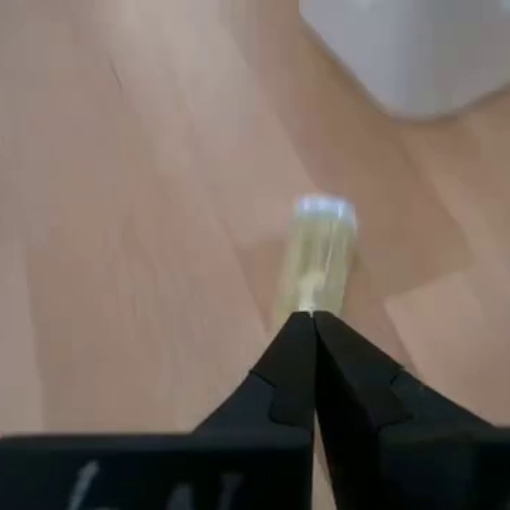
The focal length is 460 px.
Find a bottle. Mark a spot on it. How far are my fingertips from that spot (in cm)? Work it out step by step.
Where the fingertips would meet: pixel (318, 331), depth: about 10.9 cm
Bottle: pixel (319, 247), depth: about 19.5 cm
Forward = object depth - fingertip depth = 19.5 - 10.9 = 8.6 cm
Right of the fingertips: about 0.9 cm
Down from the fingertips: about -2.1 cm
Straight-line distance = sqrt(forward^2 + right^2 + down^2) = sqrt(8.6^2 + 0.9^2 + (-2.1)^2) = 8.9 cm
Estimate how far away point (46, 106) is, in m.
0.26
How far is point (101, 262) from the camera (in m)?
0.21
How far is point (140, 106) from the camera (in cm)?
25.2
